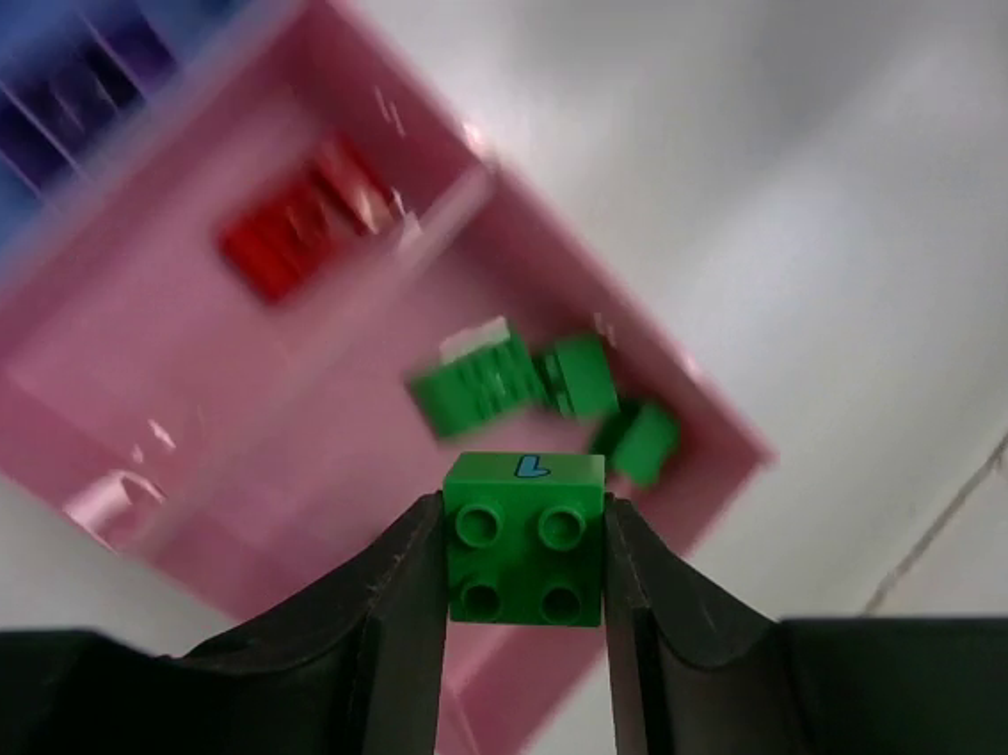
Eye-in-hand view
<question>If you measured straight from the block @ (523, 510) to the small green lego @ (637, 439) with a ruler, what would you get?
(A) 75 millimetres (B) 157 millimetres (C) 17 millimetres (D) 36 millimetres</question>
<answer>(B)</answer>
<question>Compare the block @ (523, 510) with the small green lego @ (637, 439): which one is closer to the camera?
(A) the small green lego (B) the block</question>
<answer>(B)</answer>
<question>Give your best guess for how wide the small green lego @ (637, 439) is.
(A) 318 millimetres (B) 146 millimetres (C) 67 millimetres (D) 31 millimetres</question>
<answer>(D)</answer>
